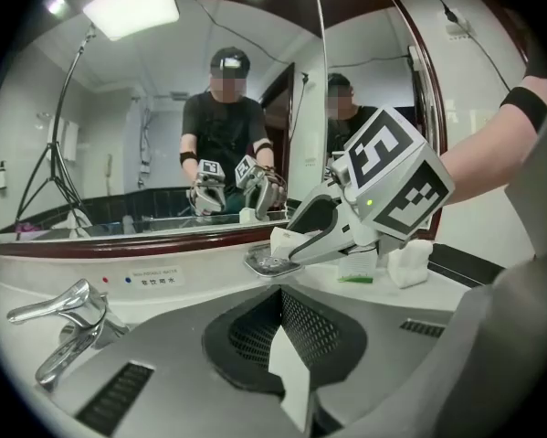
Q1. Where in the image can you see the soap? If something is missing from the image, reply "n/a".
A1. (279, 243)

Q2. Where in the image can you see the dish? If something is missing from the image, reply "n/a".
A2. (261, 263)

